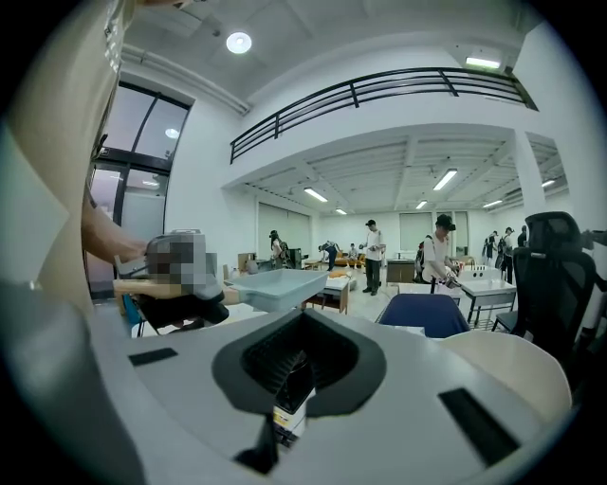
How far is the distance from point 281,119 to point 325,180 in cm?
173.6

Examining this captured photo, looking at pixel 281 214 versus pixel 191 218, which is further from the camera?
pixel 281 214

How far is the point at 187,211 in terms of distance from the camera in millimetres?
2432

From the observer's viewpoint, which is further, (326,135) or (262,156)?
(262,156)

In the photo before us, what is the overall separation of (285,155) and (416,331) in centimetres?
241.7

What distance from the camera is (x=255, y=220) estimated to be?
3.893 meters

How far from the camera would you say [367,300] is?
282.3 centimetres

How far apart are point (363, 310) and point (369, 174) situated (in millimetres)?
2929

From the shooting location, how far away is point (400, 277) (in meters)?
3.341

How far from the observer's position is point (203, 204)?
8.873 feet

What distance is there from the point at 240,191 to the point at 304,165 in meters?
1.906

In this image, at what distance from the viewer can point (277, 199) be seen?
4.608 metres

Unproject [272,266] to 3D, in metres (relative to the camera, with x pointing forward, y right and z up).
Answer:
(3.667, -0.810, -0.720)

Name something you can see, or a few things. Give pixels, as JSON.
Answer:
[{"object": "pan", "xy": [276, 285]}]

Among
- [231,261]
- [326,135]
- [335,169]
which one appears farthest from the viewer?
[231,261]

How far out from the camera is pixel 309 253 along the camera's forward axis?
6357mm

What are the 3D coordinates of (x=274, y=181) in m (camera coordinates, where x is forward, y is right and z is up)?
(3.502, -0.746, 1.496)

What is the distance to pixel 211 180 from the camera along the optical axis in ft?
9.251
